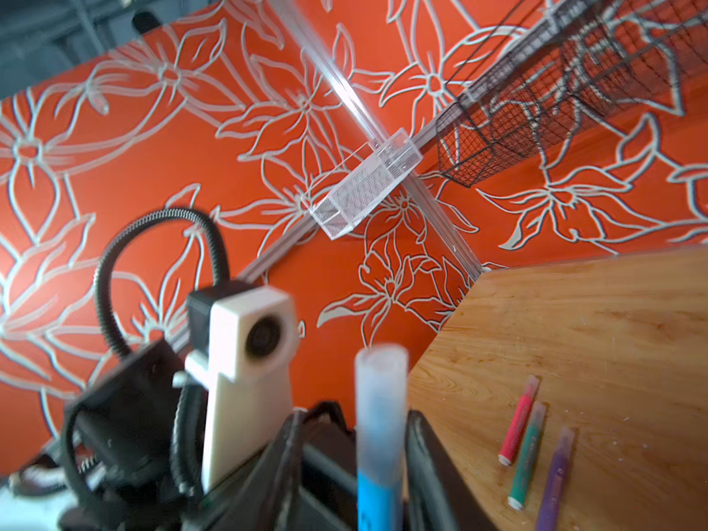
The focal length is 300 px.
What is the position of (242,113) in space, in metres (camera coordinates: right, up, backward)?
(-0.266, 0.340, -0.698)

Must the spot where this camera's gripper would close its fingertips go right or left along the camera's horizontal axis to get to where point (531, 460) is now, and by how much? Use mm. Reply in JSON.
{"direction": "right", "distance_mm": 229}

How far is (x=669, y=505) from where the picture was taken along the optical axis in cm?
28.3

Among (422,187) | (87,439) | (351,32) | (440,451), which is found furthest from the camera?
(422,187)

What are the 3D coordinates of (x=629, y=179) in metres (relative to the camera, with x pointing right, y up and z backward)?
(0.459, 0.135, -0.489)

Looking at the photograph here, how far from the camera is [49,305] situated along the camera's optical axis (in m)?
0.54

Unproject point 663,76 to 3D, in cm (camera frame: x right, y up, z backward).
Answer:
(41.1, 23.4, -38.5)

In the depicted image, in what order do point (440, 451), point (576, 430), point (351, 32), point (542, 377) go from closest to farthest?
1. point (440, 451)
2. point (576, 430)
3. point (542, 377)
4. point (351, 32)

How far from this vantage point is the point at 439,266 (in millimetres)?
869

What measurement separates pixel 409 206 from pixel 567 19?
0.50 meters

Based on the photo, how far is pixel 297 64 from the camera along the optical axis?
30.06 inches

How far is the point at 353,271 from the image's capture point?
76.6cm

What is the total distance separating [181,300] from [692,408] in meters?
0.78

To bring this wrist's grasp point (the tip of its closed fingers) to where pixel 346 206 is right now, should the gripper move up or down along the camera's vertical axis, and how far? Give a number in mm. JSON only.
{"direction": "up", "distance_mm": 162}

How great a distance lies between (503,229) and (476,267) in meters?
0.16

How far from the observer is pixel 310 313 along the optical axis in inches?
27.98

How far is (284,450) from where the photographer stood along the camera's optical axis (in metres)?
0.08

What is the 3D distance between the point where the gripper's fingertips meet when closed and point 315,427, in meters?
0.07

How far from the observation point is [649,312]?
16.93 inches

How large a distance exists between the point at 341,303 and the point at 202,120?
508 mm

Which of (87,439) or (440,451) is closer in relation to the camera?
(440,451)

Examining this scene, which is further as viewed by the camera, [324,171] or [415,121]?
[324,171]

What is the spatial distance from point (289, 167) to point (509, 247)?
0.59 m

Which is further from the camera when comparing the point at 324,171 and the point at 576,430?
the point at 324,171

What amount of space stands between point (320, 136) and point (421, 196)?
0.32 metres

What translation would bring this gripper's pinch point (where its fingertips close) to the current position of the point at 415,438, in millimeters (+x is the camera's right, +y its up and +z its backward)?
(17, 4, 14)

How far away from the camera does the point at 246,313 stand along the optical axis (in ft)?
0.40
